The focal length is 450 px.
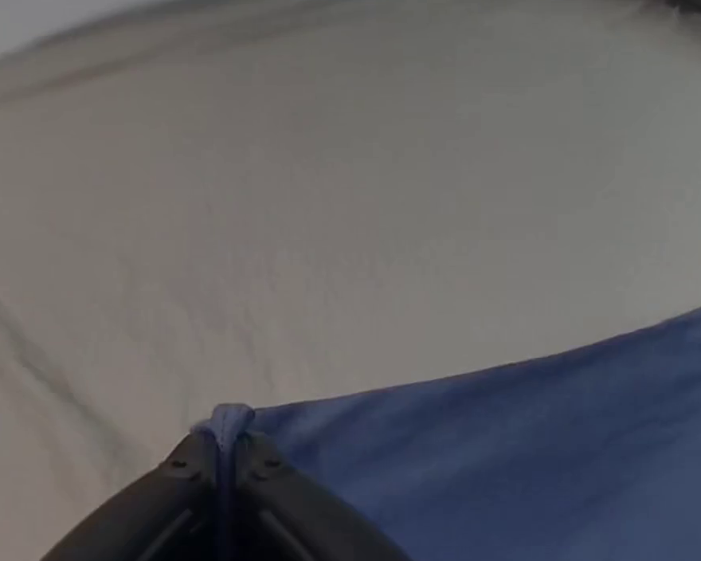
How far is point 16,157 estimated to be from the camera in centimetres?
40.8

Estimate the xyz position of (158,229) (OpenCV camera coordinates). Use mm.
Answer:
(-145, -39, 320)

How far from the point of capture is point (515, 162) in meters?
0.37

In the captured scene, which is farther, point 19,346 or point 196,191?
point 196,191

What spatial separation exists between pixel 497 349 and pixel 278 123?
0.981ft

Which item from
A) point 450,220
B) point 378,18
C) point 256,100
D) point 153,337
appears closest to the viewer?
point 153,337

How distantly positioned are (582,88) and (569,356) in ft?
1.28

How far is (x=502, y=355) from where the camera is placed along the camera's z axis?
25.2cm

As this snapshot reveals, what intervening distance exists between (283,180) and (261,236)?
67mm

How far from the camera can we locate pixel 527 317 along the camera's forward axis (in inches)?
10.58

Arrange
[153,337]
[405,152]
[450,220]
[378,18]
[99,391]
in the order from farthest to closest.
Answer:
1. [378,18]
2. [405,152]
3. [450,220]
4. [153,337]
5. [99,391]

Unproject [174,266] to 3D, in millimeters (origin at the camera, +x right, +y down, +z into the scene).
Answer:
(-120, -9, 295)

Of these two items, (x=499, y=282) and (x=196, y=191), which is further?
(x=196, y=191)

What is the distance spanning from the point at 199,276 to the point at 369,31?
503 mm

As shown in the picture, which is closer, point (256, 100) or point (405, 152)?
point (405, 152)

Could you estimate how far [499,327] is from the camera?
0.866 feet

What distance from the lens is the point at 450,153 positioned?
384 mm

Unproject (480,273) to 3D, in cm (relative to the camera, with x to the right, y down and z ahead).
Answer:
(8.5, -0.3, 29.2)

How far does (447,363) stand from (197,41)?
2.044 ft

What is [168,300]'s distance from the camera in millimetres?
274

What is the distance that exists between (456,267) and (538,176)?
136 mm

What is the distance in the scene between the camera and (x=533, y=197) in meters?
0.34

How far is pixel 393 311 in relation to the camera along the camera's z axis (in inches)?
10.74
